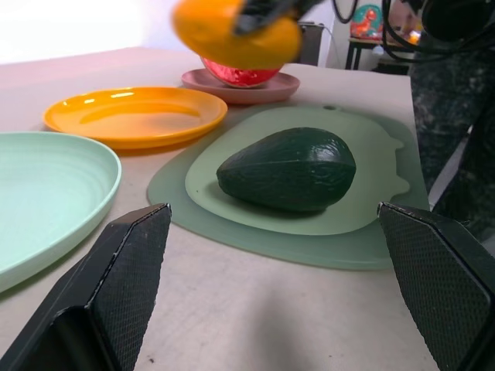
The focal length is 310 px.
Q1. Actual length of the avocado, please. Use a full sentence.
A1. Measured end to end, the avocado is approximately 0.085 m.

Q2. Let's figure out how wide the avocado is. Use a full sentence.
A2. The avocado has a width of 0.051 m.

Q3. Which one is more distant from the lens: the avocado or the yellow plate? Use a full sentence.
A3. Of the two, the avocado and the yellow plate, the farther is the yellow plate.

